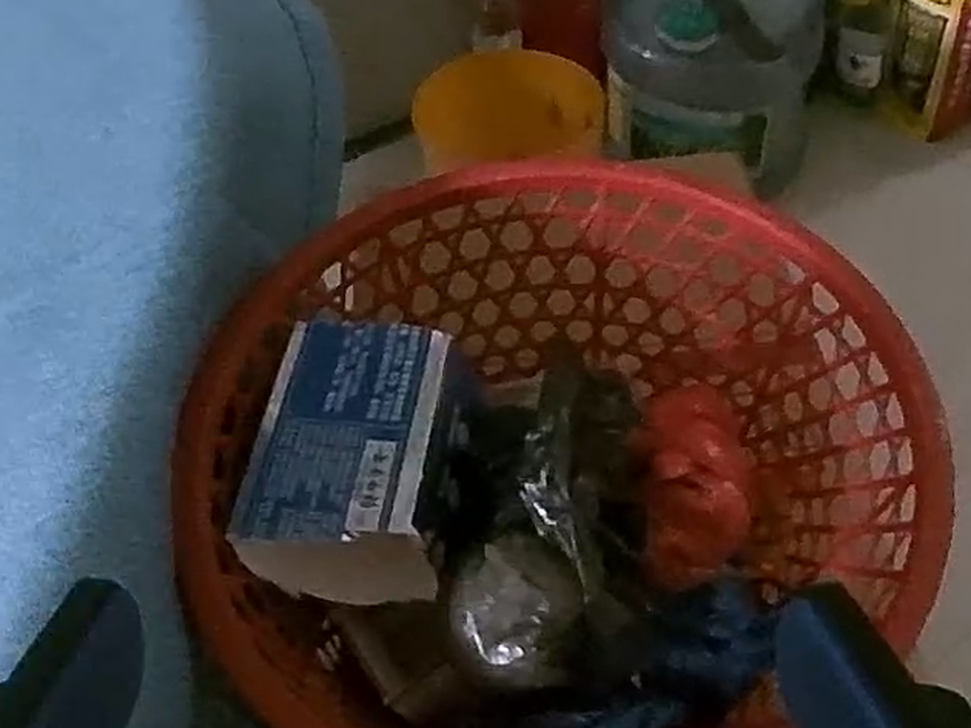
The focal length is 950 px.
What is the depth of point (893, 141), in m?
1.161
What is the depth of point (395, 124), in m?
1.248
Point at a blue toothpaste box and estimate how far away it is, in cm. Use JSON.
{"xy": [344, 491], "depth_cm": 28.5}
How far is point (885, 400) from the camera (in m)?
0.291
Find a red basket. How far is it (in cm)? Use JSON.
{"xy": [669, 281], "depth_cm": 36.9}
